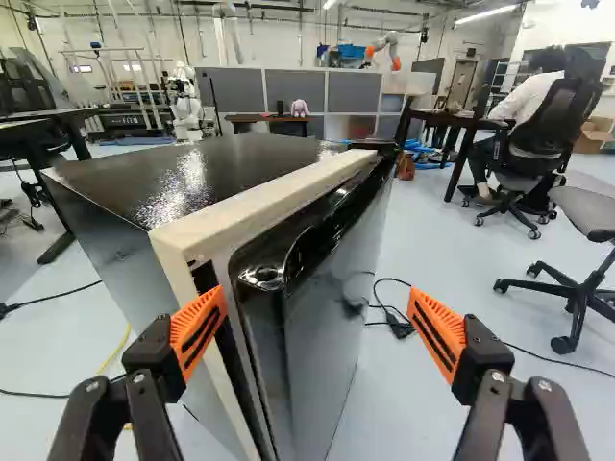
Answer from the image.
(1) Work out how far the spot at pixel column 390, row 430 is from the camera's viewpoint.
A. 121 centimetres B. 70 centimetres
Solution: B
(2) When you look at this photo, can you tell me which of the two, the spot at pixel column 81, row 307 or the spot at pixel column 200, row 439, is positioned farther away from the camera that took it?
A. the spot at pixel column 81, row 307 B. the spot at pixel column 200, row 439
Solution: A
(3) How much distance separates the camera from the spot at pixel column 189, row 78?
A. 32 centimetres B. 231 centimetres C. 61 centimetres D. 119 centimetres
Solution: B
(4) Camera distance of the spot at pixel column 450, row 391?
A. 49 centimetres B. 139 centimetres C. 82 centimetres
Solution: C
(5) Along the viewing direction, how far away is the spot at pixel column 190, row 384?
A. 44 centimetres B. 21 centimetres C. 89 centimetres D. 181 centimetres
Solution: A
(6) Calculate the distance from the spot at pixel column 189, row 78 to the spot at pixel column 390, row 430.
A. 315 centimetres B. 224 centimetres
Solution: A
